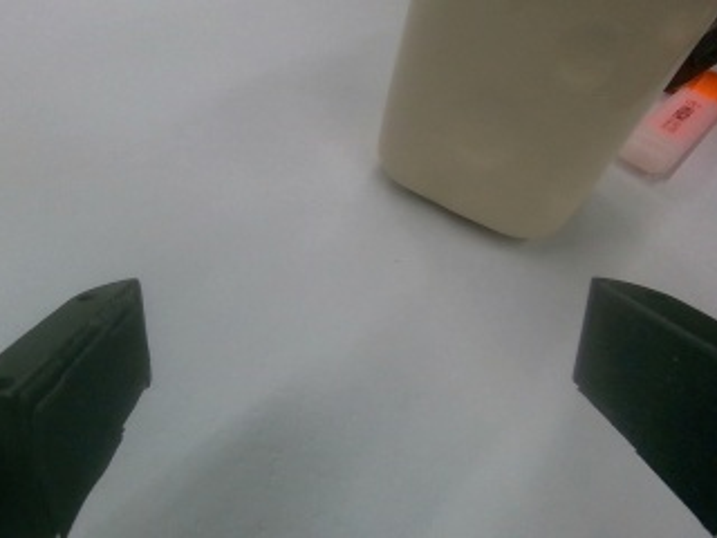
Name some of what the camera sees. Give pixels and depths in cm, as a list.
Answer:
- orange highlighter (682, 124): 26.9 cm
- cup (538, 106): 15.3 cm

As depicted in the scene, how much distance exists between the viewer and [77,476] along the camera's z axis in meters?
0.064

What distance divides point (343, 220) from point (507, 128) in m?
0.067

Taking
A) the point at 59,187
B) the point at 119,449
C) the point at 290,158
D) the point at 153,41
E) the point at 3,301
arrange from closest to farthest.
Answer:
the point at 119,449, the point at 3,301, the point at 59,187, the point at 290,158, the point at 153,41

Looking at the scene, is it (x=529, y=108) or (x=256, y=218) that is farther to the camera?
(x=256, y=218)

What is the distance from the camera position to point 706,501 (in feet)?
0.231

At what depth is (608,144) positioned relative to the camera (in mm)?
159

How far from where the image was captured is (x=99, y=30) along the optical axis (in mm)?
254

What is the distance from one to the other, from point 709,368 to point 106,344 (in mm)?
87

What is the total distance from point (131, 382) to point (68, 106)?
18.3cm

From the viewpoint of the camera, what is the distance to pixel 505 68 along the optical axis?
5.90 inches

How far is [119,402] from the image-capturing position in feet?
0.251

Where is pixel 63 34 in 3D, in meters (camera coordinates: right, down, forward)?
(-0.158, -0.126, 0.245)

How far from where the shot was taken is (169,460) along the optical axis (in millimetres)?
124

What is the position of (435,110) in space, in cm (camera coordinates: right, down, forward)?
(2.6, -5.4, 17.0)

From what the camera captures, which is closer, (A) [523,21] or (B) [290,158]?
(A) [523,21]

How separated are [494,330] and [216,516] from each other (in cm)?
10.5

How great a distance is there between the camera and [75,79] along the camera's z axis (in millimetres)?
223
